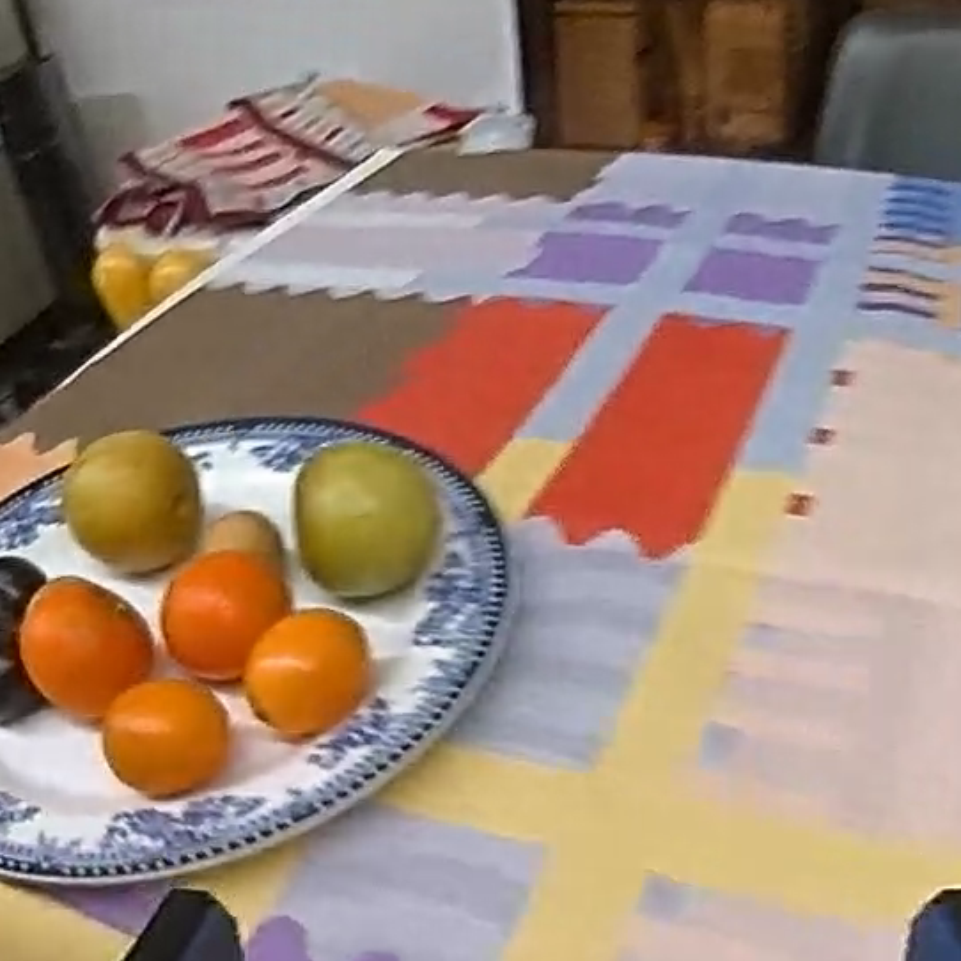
Question: Which direction, as seen by the camera, would carry the smaller orange @ <305, 674> away from the large orange @ <78, 642> rather than toward it: left or right?
Answer: Right.

Question: Does the blue-and-white patterned plate @ <29, 804> come before or after the image centre in a right-to-left scan?
Answer: After.

Question: Seen from behind a backlit sign showing this photo, does the smaller orange @ <305, 674> appear to the left or right of the large orange @ <78, 642>?
Answer: Left.

Question: If the camera had to dodge the blue-and-white patterned plate @ <29, 804>, which way should it dodge, left or right?
Answer: Right.

